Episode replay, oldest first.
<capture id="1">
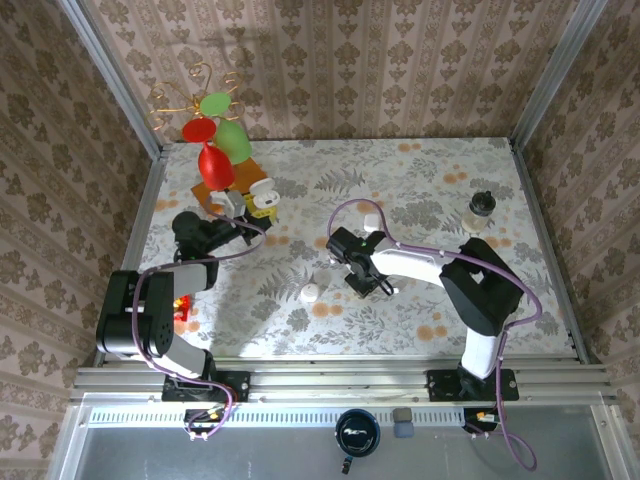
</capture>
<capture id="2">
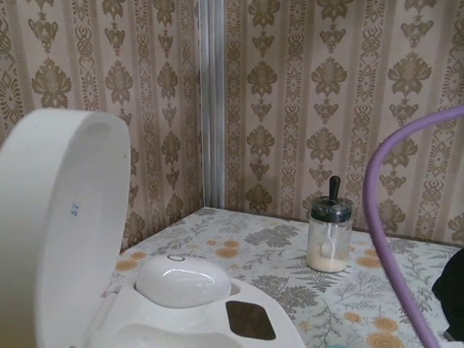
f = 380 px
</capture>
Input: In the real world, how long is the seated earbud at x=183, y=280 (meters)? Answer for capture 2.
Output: 0.021 m
